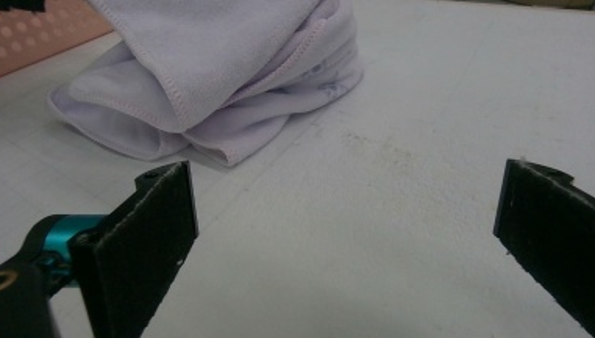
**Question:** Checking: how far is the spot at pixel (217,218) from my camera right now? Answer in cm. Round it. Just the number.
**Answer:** 18

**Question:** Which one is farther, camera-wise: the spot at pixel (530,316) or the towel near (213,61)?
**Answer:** towel near (213,61)

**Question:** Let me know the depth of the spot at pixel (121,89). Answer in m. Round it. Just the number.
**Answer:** 0.20

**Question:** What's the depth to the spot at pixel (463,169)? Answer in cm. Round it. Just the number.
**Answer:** 19

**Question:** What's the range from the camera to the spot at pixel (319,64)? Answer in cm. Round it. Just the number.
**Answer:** 22

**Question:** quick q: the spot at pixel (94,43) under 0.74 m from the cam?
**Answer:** yes

